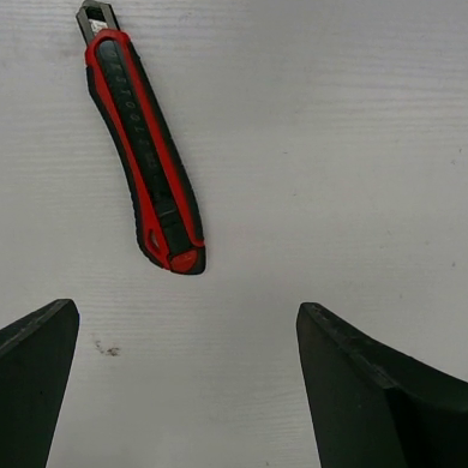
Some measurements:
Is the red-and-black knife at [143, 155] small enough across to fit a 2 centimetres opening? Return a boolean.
false
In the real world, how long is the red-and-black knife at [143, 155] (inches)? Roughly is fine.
I'd say 6 inches.
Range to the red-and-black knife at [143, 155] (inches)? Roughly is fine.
It's about 10 inches away.
